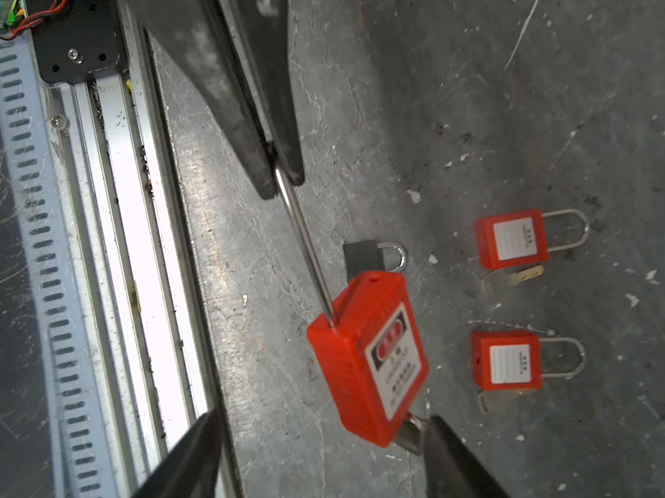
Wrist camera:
Straight-line distance, the white paper label at (511, 355) to the red padlock at (371, 357): 201 millimetres.
To fit around the white paper label at (511, 355), the fingers should spread 31 millimetres.
Measured from the camera, the white paper label at (511, 355) is 262 millimetres away.
The red padlock at (371, 357) sits 117 millimetres from the camera.
